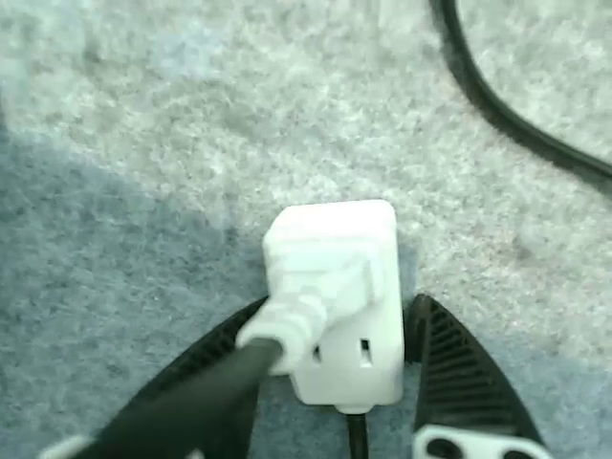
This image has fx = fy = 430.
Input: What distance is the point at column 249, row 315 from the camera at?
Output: It's about 0.122m away.
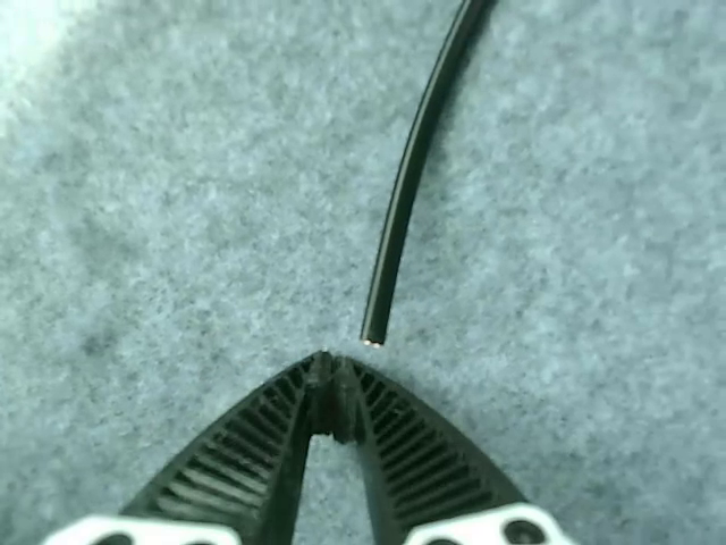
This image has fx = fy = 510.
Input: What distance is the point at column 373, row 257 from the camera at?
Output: It's about 0.122m away.
